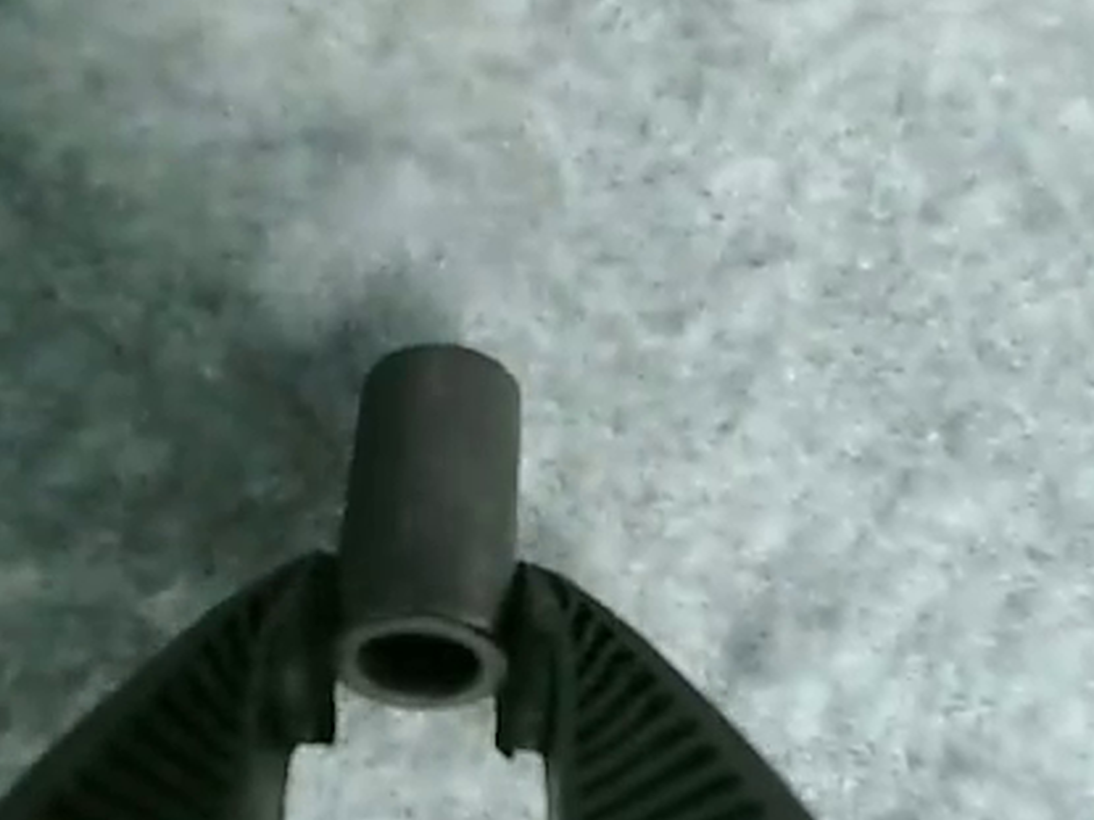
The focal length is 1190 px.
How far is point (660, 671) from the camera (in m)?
0.109
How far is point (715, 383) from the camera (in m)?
0.155
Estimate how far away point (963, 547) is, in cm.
16.5
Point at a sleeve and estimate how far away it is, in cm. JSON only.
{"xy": [433, 478], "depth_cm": 11.9}
